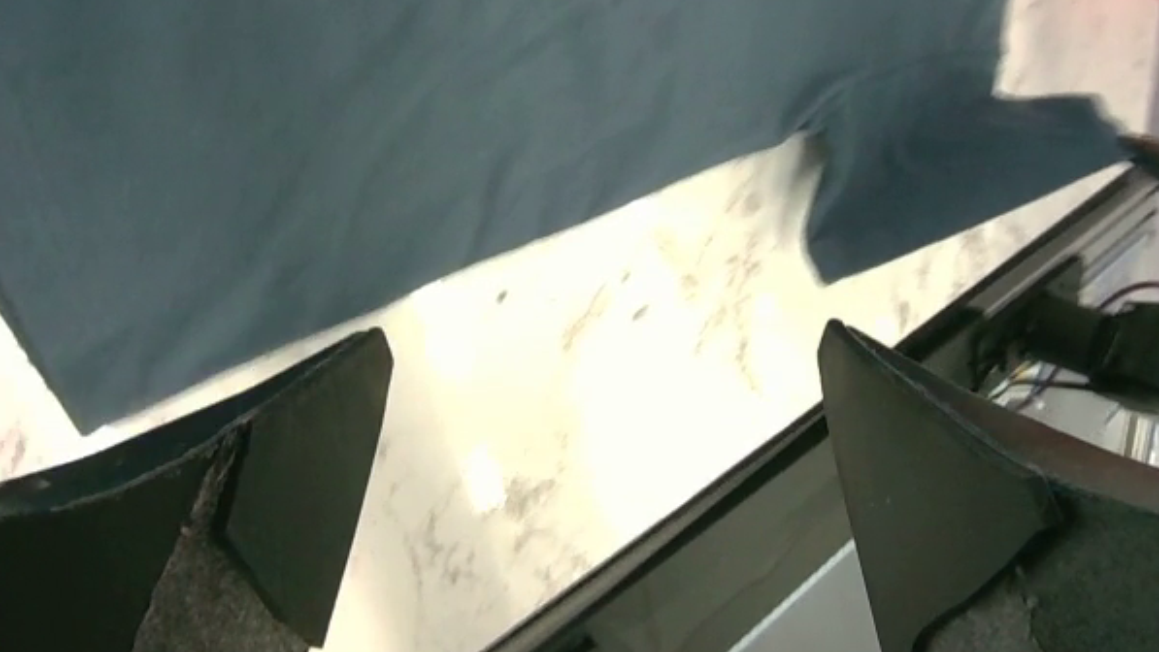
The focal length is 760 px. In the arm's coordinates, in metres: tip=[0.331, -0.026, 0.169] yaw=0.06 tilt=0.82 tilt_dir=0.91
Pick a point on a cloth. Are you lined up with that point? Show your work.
Cloth: at (321, 43)
Going straight down, the gripper lands at: (338, 192)
Error right in the image ~ -0.001 m
Error up in the image ~ 0.053 m
Image right, in the arm's axes = (cos(yaw), sin(yaw)) = (cos(0.06), sin(0.06)) = (0.998, 0.060)
Image up, in the arm's axes = (-sin(yaw), cos(yaw)) = (-0.060, 0.998)
Move = error right * image right + error up * image up = -0.001 * (0.998, 0.060) + 0.053 * (-0.060, 0.998) = (-0.004, 0.053) m
Target = tip + move = (0.331, -0.026) + (-0.004, 0.053) = (0.327, 0.027) m
Distance to move = sqrt((-0.004)**2 + 0.053**2) = 0.053 m
Lined up (within 0.02 m)? 0.053 >= 0.02, so no
